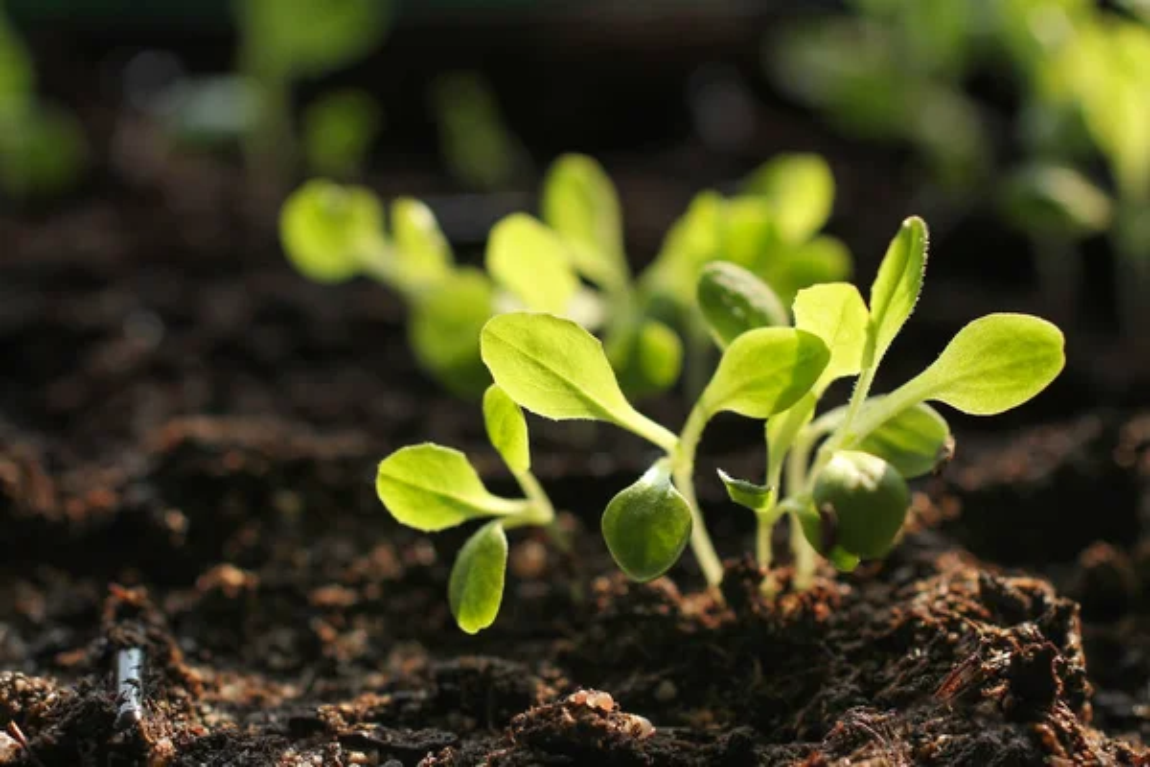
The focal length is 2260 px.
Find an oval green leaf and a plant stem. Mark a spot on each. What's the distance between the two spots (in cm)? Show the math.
Oval green leaf: at (560, 372), depth ≈ 20.1 cm
Plant stem: at (690, 497), depth ≈ 21.6 cm
Gap across the image ≈ 1.7 cm
Depth gap = 21.6 - 20.1 = 1.5 cm
Straight-line distance = √(gap across the image² + depth gap²) = √(1.7² + 1.5²) = 2.3 cm
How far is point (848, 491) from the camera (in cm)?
19.2
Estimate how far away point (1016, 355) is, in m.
0.196
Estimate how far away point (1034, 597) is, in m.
0.211
